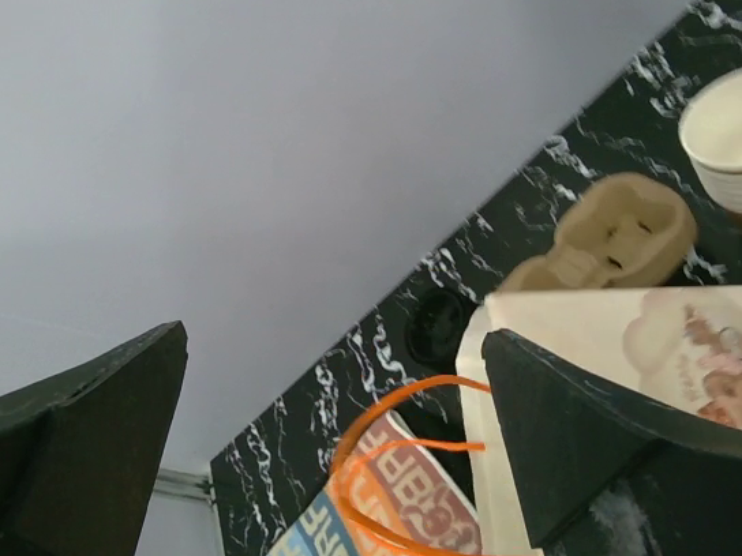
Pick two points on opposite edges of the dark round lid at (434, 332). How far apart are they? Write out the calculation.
True size ~ 8.8 cm
Edges: (423, 365), (451, 288)
Size in pixels = sqrt((451 - 423)**2 + (365 - 288)**2) = 82 px
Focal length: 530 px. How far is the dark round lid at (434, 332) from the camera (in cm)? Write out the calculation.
Distance = focal length * true size / size in pixels = 530 * 8.8 / 82 = 56.9 cm
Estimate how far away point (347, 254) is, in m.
0.708
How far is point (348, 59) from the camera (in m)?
0.547
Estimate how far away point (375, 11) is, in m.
0.527
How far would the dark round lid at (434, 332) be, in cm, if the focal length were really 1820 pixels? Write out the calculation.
Distance = focal length * true size / size in pixels = 1820 * 8.8 / 82 = 195.3 cm
